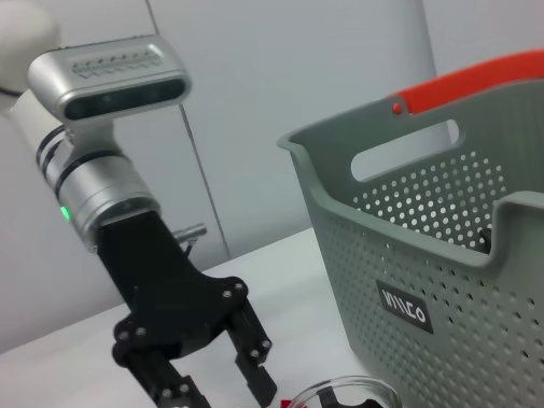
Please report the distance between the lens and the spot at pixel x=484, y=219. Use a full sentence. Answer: The distance between the lens and the spot at pixel x=484, y=219 is 24.4 inches.
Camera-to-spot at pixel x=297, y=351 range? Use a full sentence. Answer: The spot at pixel x=297, y=351 has a depth from the camera of 23.5 inches.
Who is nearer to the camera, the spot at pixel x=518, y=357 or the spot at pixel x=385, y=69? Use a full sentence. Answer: Comparing the spot at pixel x=518, y=357 and the spot at pixel x=385, y=69, the smaller distance from the camera belongs to the spot at pixel x=518, y=357.
